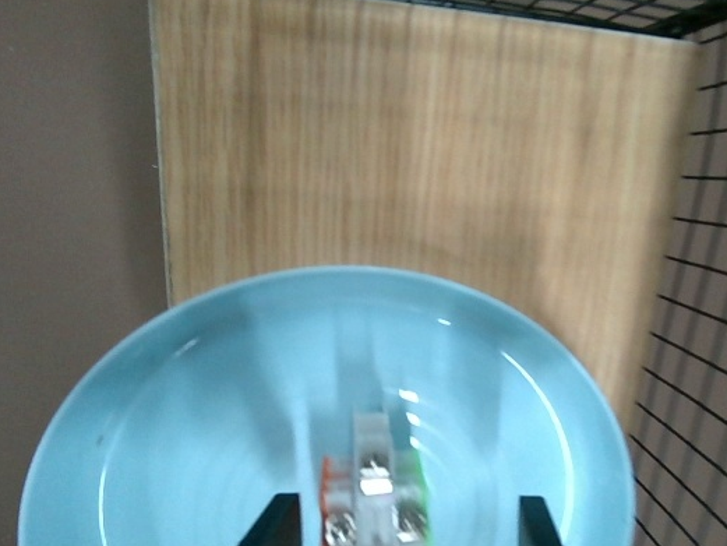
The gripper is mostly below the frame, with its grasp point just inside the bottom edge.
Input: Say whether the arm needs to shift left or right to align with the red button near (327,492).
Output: Left.
